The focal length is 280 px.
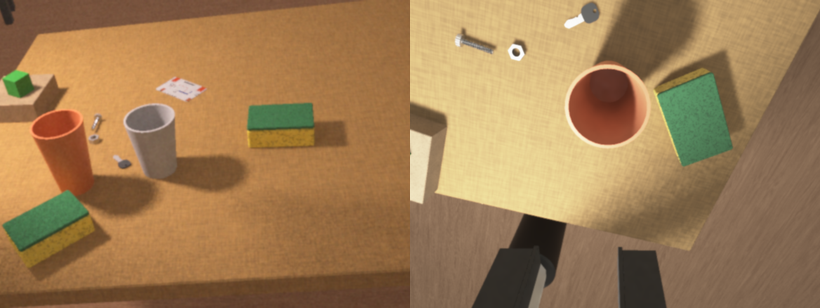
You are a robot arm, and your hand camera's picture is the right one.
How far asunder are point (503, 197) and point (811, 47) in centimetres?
111.3

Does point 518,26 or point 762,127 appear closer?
point 518,26

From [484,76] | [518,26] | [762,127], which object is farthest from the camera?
[762,127]

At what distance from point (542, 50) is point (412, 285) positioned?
172.9 centimetres

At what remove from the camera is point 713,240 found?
136.8 cm

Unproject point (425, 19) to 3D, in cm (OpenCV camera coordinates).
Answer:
(-21.5, -15.1, 31.8)

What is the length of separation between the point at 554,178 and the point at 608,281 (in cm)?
124.6

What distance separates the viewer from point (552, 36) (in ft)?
1.075

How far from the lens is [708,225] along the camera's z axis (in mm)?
1327

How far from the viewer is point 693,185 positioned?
0.415 m

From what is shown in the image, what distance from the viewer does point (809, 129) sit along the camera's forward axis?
1.129 metres

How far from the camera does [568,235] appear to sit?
4.417 ft

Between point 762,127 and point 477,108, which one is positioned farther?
point 762,127

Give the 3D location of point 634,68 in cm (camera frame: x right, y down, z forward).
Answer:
(2.3, -10.3, 34.4)

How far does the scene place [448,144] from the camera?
1.259 feet

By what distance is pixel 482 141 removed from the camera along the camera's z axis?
0.382m

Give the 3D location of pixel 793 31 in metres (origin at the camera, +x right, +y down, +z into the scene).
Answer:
(0.203, -0.139, 0.329)

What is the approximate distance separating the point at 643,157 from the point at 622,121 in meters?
0.108

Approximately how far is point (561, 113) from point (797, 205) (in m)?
1.303

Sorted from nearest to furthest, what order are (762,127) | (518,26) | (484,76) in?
(518,26) → (484,76) → (762,127)

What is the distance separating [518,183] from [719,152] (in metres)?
0.279

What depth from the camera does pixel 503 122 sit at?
1.216 feet
